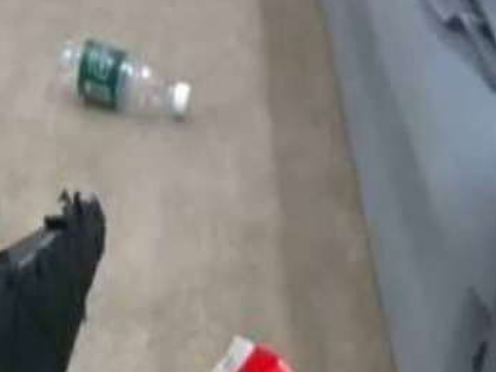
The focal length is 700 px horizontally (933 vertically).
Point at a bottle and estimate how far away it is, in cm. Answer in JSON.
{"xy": [100, 72], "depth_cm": 93.8}
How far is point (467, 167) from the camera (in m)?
0.547
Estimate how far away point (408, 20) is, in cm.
70.3
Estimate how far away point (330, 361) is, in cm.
75.2
